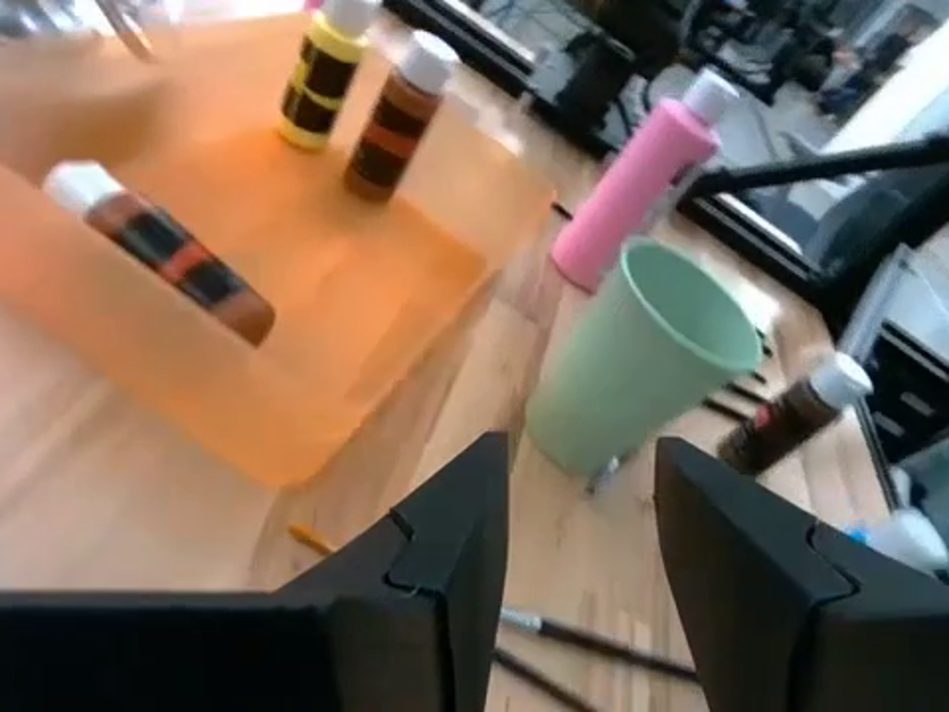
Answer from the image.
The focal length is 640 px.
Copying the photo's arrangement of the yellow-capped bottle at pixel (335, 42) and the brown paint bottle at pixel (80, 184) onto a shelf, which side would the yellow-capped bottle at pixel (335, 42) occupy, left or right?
right
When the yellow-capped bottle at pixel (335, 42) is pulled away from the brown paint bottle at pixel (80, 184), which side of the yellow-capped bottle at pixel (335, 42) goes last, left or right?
left
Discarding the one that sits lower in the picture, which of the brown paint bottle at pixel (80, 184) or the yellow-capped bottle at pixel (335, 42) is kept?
the yellow-capped bottle
